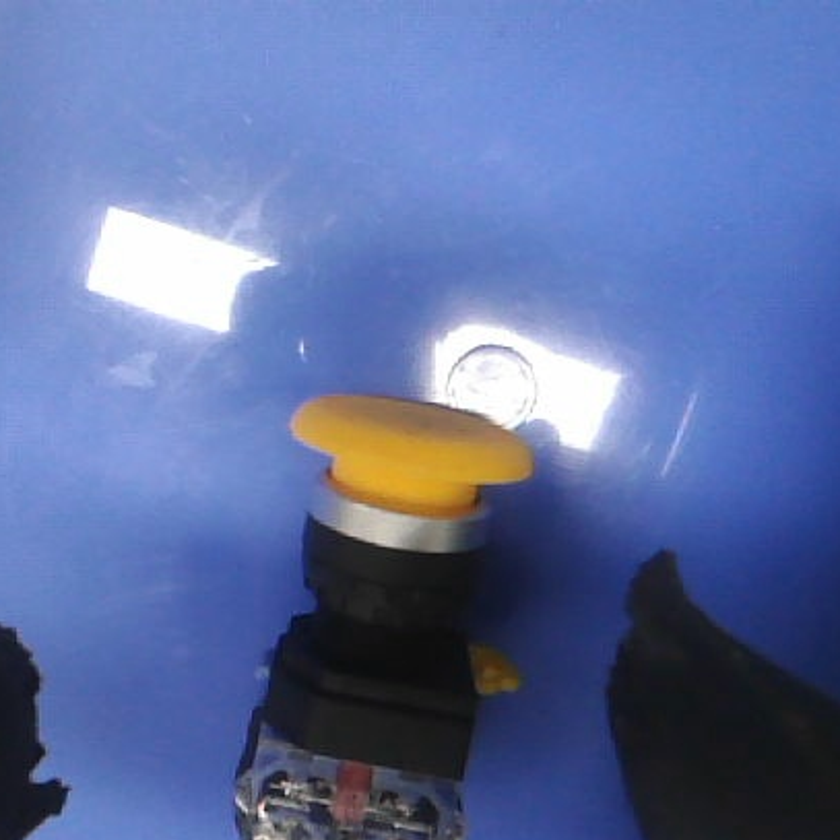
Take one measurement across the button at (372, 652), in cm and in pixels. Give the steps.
Physical span ≈ 4.2 cm
Endpoints: (282, 638), (518, 675)
Span in pixels = sqrt((518 - 282)^2 + (675 - 638)^2) = 239 px
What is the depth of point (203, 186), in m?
0.175
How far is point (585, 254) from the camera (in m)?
0.173
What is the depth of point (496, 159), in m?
0.173
